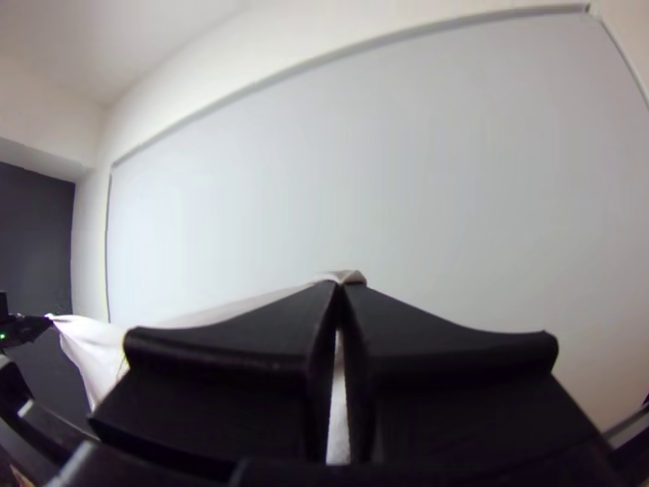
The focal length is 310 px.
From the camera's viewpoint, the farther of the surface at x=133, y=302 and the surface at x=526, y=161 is the surface at x=133, y=302.
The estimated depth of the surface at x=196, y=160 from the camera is 82 cm.
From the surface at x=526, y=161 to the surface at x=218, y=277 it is 74 cm.
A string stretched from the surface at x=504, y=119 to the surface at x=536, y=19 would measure 31 cm.
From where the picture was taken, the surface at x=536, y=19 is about 44 cm away.
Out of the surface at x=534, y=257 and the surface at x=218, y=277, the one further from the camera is the surface at x=218, y=277.
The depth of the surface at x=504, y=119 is 49 cm.
